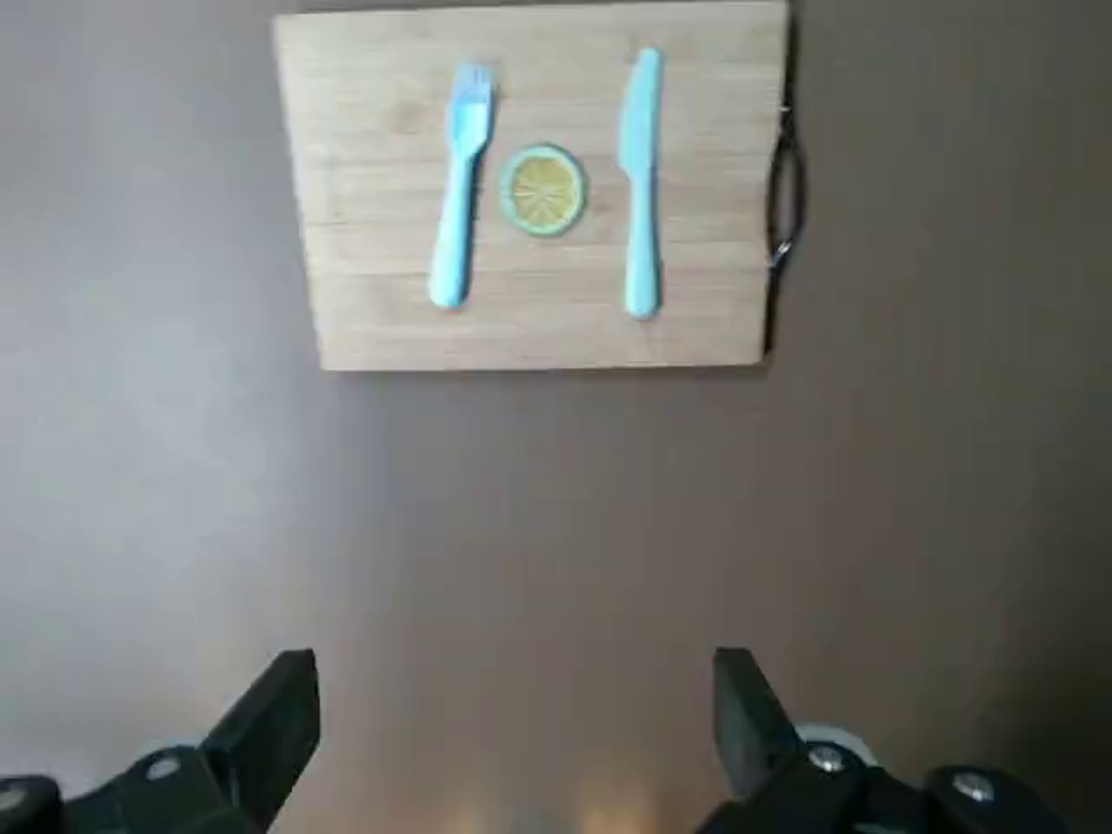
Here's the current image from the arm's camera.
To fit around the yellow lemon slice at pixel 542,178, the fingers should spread 5.8 cm.
